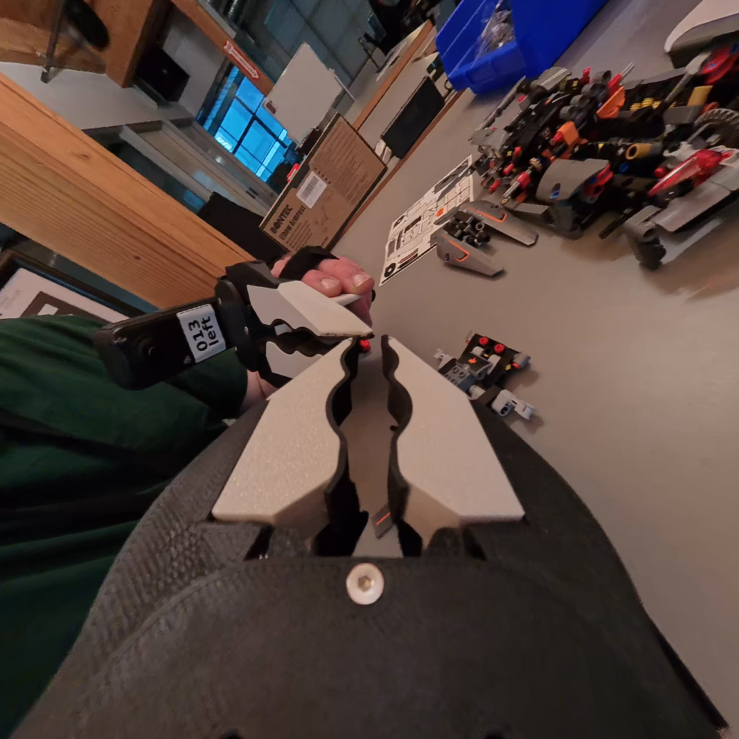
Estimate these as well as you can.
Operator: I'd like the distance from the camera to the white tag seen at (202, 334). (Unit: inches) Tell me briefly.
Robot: From the lens, the white tag seen at (202, 334) is about 9.4in away.
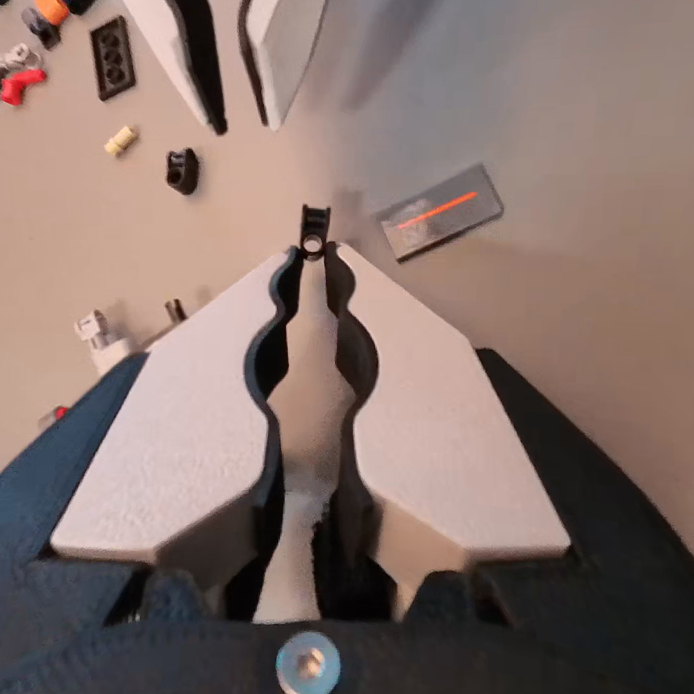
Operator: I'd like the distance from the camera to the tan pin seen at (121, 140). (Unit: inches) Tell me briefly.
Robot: From the lens, the tan pin seen at (121, 140) is about 7.1in away.
